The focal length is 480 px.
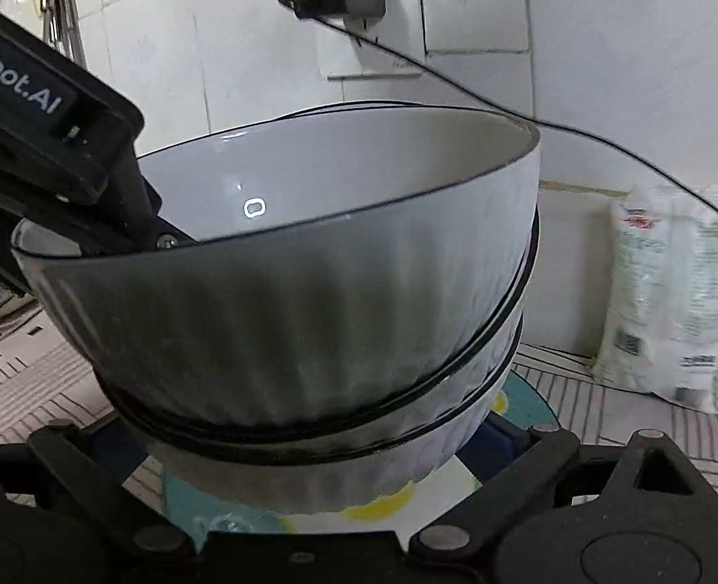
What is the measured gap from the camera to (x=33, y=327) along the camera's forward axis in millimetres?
434

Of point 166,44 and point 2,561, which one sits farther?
point 166,44

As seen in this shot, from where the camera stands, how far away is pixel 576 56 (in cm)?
27.7

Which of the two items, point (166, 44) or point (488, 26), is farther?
point (166, 44)

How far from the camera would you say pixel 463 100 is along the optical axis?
330 millimetres

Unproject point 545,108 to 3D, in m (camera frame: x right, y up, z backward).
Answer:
(0.134, 0.126, -0.305)

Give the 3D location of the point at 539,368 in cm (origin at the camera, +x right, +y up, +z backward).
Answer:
(13.7, -5.7, -34.5)

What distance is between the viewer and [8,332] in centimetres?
43.0

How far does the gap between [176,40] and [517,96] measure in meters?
0.333

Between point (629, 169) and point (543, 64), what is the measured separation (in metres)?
0.093

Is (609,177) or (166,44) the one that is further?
(166,44)

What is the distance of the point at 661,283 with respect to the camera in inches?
10.84

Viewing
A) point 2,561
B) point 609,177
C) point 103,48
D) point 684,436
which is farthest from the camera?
point 103,48

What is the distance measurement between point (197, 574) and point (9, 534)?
2.8 cm

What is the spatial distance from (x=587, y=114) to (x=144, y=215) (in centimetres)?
30.1

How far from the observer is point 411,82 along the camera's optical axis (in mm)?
340

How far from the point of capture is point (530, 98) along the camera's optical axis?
306 mm

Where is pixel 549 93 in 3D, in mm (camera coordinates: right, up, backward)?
(135, 135, -298)

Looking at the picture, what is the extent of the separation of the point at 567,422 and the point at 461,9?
0.293 metres

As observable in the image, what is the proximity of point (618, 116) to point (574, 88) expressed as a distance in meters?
0.036

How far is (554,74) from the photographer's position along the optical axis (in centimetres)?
29.1

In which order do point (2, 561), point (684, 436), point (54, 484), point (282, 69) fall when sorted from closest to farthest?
1. point (2, 561)
2. point (54, 484)
3. point (684, 436)
4. point (282, 69)

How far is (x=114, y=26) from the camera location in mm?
442
